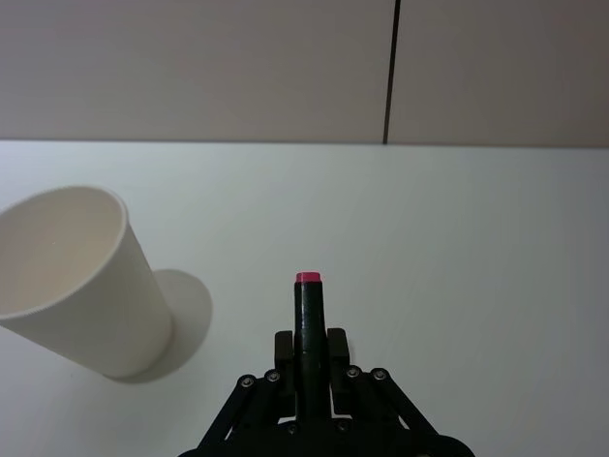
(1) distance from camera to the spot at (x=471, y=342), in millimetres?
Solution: 264mm.
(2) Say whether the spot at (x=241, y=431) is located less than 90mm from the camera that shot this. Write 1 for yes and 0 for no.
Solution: 0
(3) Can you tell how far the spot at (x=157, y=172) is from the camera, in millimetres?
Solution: 406mm.
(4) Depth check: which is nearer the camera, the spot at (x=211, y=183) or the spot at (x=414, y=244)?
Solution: The spot at (x=414, y=244).
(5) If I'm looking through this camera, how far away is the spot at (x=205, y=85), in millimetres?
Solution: 378mm.
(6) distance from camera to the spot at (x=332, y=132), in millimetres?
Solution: 402mm.
